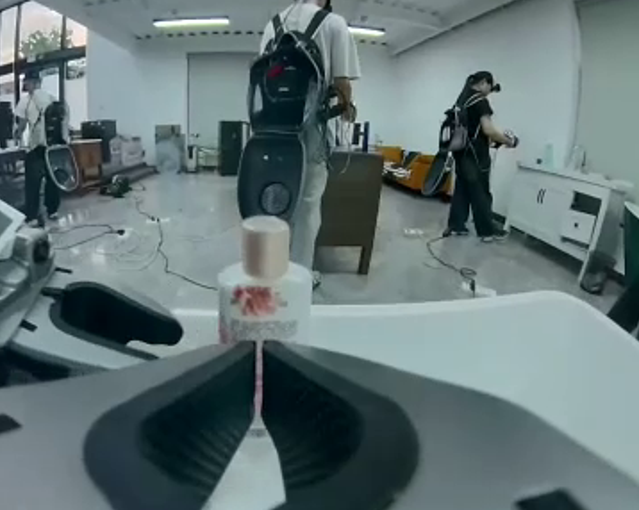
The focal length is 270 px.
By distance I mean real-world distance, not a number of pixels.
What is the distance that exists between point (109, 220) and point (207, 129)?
340.9 cm

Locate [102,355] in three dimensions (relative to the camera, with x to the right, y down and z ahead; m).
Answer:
(-0.119, 0.063, 0.122)

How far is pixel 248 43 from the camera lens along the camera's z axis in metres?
4.06

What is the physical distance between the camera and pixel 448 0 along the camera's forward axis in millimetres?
2877

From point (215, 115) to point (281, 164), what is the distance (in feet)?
15.37

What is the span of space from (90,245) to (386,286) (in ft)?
7.36

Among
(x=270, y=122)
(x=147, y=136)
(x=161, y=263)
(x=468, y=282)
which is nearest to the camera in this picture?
(x=270, y=122)

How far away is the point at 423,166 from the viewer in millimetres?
4184

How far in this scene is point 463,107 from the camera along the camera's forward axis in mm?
2263

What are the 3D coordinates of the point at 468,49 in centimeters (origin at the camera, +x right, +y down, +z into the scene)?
(247.6, -299.6, 333.2)

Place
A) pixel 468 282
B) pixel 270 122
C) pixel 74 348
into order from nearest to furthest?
1. pixel 74 348
2. pixel 270 122
3. pixel 468 282

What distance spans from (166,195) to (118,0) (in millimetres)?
3252

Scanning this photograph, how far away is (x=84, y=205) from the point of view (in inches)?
97.01

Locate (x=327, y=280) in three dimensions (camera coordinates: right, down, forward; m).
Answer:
(0.052, 0.163, 1.737)

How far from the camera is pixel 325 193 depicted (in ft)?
4.93

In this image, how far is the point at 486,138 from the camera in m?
2.33

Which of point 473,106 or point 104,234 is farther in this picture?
point 473,106

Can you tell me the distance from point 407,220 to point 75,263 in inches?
127.91

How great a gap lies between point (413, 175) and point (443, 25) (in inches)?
101.28

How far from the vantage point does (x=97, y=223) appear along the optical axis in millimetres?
2067

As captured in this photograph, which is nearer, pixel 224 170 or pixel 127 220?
pixel 127 220

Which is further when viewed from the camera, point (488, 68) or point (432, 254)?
point (488, 68)

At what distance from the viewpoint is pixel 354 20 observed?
350.3 cm
